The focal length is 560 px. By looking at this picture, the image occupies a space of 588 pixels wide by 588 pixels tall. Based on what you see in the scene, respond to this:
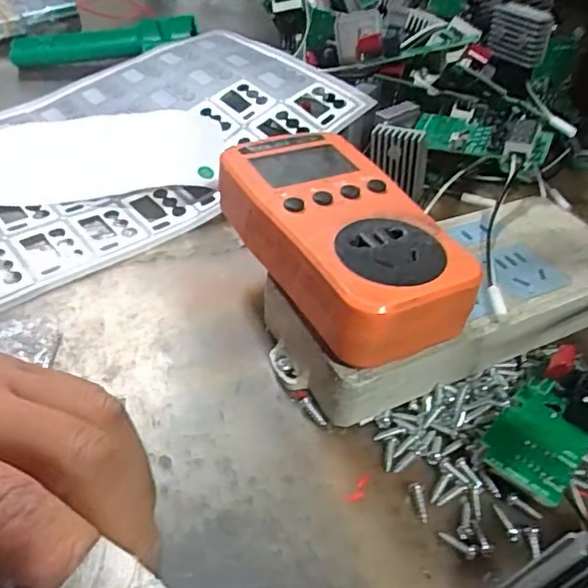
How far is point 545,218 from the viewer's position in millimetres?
301

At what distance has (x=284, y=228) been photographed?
8.70 inches

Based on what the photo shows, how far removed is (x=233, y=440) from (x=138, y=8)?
442 millimetres

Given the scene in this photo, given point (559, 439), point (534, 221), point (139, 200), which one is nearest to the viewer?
point (559, 439)

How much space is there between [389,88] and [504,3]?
10.2 centimetres

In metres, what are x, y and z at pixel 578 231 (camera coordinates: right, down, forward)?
(0.149, -0.033, 0.295)

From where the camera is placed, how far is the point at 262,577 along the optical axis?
18.9 centimetres

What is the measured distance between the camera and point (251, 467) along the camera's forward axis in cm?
21.7

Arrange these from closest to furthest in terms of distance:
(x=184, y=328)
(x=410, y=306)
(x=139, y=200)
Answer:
(x=410, y=306), (x=184, y=328), (x=139, y=200)

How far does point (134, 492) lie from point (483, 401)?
6.00 inches

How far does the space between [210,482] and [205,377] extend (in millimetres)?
50

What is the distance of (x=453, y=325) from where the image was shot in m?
0.217

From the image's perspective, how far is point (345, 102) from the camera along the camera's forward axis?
1.174 feet

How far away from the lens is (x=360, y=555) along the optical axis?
0.198 m

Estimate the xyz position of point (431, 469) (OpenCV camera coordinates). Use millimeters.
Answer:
(55, 70, 224)

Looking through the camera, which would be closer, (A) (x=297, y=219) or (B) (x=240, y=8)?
(A) (x=297, y=219)

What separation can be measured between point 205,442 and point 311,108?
0.232m

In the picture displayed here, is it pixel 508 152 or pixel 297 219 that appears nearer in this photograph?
pixel 297 219

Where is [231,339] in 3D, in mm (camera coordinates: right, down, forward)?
(-29, 21, 264)

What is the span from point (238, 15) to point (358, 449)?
0.541 metres

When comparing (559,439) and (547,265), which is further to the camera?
(547,265)

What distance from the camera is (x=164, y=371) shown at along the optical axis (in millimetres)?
247

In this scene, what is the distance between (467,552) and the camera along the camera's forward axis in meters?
0.199
